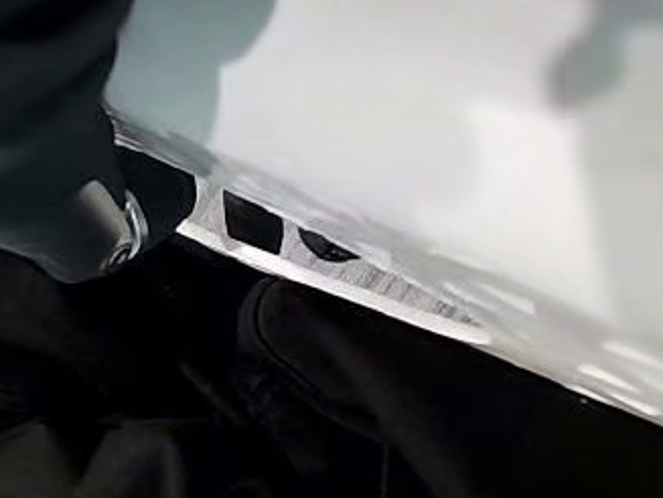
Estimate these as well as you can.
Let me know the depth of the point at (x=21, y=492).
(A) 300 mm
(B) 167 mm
(B) 167 mm
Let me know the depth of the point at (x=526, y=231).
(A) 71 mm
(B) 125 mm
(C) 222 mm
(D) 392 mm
(A) 71 mm
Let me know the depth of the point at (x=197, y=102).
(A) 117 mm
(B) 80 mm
(B) 80 mm
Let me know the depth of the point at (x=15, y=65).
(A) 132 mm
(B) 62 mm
(B) 62 mm
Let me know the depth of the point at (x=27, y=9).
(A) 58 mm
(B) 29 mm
(A) 58 mm
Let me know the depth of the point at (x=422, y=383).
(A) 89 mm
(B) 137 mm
(B) 137 mm
